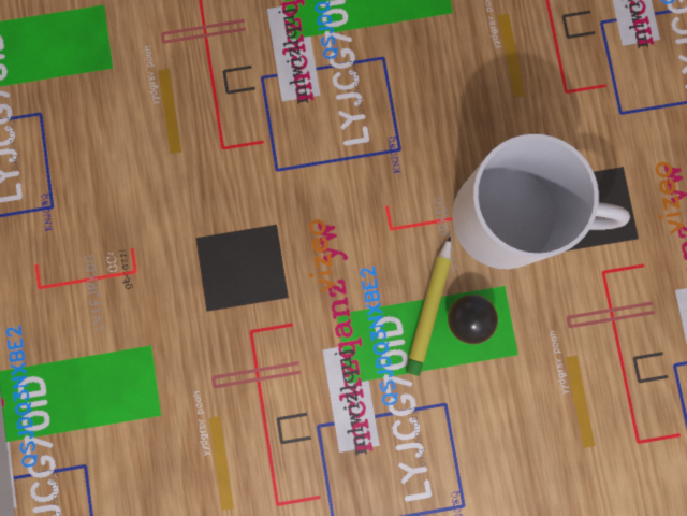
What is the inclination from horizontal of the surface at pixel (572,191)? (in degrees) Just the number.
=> 90
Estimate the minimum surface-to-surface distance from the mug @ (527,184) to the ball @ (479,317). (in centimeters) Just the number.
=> 3
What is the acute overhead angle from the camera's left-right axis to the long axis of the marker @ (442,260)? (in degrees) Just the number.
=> 74
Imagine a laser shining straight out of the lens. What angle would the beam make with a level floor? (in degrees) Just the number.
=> 84
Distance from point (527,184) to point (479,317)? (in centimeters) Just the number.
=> 13
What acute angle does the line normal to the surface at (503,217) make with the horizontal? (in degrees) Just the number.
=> 90
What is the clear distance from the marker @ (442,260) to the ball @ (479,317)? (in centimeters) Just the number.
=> 1
